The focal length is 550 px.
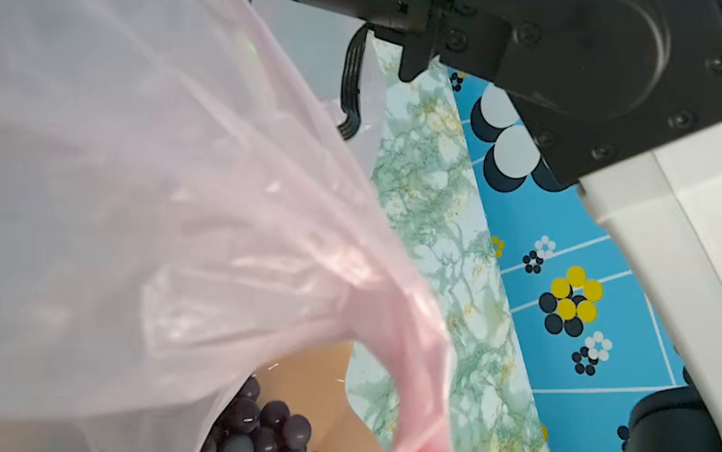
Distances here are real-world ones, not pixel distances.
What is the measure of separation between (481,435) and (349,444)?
28.0 centimetres

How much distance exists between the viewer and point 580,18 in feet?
0.44

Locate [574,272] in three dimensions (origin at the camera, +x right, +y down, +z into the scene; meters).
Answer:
(0.311, 0.059, 0.766)

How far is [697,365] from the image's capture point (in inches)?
8.12

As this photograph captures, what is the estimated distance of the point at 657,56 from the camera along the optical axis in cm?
13.5

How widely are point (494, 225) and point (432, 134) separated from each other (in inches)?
7.42

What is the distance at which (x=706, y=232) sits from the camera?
0.532 ft

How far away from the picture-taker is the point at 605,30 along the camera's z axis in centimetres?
13.5

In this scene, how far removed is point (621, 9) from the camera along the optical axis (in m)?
0.13

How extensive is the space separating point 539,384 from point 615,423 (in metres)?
0.11

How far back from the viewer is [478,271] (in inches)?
28.92

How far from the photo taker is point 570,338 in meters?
0.77

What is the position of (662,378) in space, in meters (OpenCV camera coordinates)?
(0.399, 0.185, 0.698)

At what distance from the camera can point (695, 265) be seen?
169 mm

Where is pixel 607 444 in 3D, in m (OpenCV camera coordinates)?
(0.340, 0.274, 0.740)
